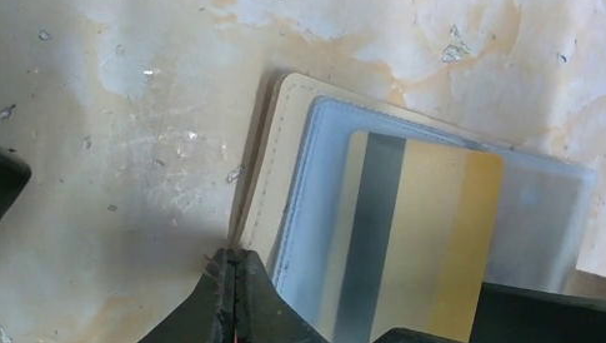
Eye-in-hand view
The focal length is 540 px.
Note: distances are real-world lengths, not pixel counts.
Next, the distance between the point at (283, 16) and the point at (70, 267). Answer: Estimated: 8.6cm.
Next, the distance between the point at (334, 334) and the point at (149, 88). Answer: Estimated: 9.4cm.
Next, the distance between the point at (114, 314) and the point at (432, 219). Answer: Estimated: 10.0cm.
